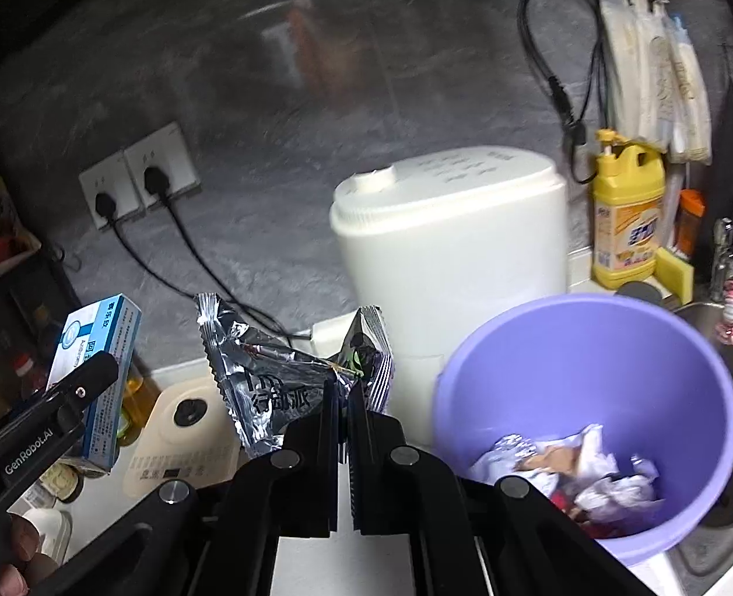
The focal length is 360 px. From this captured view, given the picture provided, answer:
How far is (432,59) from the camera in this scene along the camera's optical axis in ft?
1.223

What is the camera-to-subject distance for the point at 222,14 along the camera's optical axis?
31.0 cm

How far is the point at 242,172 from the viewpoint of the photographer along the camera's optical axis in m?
0.411

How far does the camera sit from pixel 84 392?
12.6cm

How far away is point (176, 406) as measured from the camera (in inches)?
18.63

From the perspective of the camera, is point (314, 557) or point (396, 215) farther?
point (314, 557)

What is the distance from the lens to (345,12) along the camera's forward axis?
33.3 centimetres

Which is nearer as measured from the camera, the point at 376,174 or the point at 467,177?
the point at 467,177

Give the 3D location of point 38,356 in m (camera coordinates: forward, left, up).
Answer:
(0.370, 0.498, -0.092)

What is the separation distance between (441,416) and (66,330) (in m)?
0.246

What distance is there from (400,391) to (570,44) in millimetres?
533

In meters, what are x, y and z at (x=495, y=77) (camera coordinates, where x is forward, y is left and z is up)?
(0.389, -0.178, 0.289)

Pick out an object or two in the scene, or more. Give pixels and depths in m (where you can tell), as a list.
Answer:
- yellow detergent bottle (627, 217): 0.413 m
- crumpled silver foil wrapper (268, 380): 0.135 m
- purple bin (630, 543)
- white rice cooker (455, 246): 0.235 m

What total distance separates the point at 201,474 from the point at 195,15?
0.563 metres

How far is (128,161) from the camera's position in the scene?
36.7 centimetres

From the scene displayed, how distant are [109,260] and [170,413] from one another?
0.816 feet

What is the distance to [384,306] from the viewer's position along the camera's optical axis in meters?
0.275

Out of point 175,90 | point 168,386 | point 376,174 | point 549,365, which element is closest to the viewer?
point 549,365
